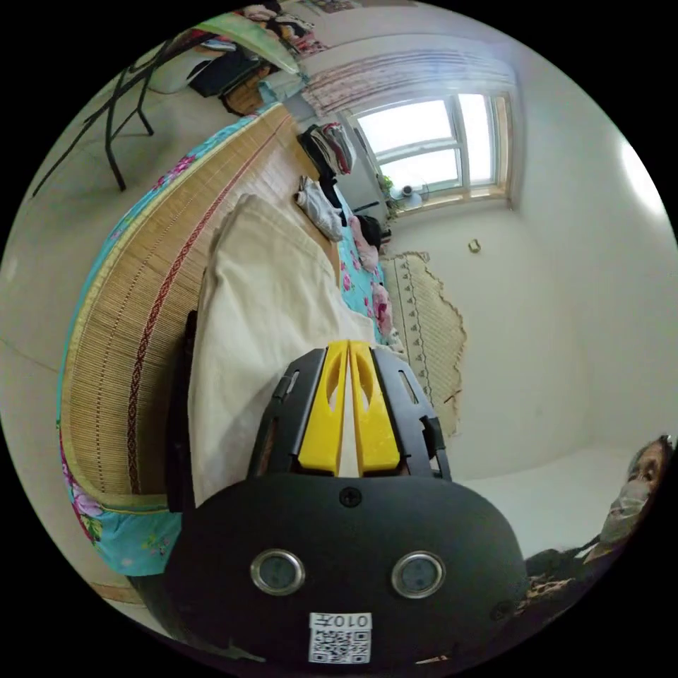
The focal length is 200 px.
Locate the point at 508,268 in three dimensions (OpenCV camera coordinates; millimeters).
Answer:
(2416, -1125, 2141)

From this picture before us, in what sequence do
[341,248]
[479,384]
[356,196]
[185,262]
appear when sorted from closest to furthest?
[185,262] < [341,248] < [479,384] < [356,196]

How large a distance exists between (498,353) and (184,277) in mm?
2717

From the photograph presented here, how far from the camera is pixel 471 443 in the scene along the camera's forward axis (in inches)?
70.83

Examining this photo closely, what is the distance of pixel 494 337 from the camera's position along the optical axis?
1.997 meters

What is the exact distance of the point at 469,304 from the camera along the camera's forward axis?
7.356ft

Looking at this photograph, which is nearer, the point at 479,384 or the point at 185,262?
the point at 185,262

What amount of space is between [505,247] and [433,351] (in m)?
2.182

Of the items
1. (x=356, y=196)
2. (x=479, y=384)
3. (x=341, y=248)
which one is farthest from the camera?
(x=356, y=196)

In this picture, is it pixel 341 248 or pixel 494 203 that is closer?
pixel 341 248

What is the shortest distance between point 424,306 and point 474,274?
969 millimetres

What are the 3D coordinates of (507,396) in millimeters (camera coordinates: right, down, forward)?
(1875, 575, 1751)

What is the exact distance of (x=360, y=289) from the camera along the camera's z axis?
1.507m

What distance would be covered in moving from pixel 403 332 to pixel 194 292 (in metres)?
2.212

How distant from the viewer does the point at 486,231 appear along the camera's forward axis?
242.2 cm

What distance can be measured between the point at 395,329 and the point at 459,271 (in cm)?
139.2

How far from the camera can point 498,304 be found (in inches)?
81.96

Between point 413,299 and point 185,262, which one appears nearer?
point 185,262

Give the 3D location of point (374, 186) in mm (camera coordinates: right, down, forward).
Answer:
(505, -2463, 2482)

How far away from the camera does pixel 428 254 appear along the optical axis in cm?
272.4

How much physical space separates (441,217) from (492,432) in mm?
3439

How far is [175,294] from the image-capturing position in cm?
32.0

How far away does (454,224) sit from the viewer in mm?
2691
